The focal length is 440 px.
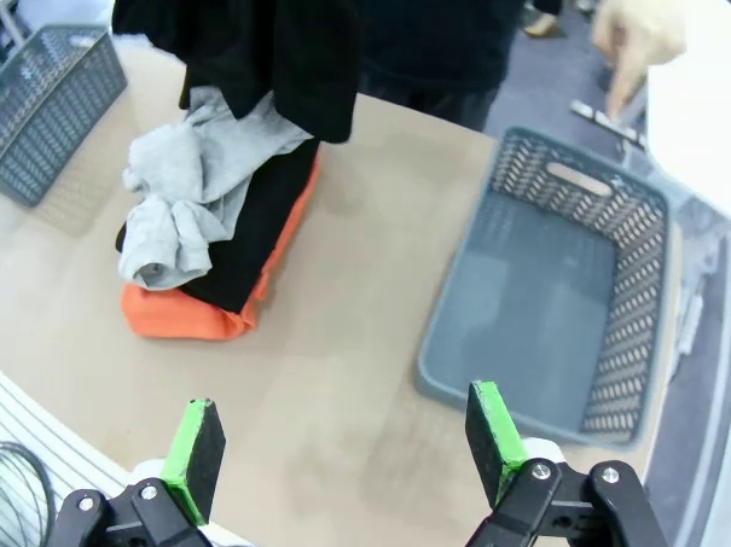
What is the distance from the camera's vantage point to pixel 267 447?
17.14 inches

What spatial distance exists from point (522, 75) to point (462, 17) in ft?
5.11

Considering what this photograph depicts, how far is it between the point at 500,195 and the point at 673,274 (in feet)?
0.93

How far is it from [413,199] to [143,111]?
458 mm

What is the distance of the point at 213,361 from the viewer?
18.47 inches

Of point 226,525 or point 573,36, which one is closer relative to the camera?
point 226,525

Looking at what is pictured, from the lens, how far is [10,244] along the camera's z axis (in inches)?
20.72

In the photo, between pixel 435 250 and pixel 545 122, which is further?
pixel 545 122

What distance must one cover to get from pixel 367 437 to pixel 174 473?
1.224 feet

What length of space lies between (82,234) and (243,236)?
0.962 feet

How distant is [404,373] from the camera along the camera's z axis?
468 millimetres

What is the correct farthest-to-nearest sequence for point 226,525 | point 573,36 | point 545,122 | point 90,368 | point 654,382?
point 573,36 > point 545,122 > point 90,368 > point 226,525 > point 654,382

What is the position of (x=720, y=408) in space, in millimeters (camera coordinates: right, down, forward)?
(1408, 516, 1263)

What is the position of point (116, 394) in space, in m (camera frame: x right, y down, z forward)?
(-0.297, 0.141, 0.451)

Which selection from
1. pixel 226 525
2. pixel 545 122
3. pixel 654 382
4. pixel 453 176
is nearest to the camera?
pixel 654 382

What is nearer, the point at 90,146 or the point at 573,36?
the point at 90,146

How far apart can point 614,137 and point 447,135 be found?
5.358ft

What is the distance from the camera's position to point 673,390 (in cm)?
130.4

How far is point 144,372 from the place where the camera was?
1.517 feet

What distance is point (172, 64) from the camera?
660 mm

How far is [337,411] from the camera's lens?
45.2cm

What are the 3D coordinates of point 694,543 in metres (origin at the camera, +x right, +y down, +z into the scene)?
(1.233, 0.989, 1.061)

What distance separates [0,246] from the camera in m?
0.53
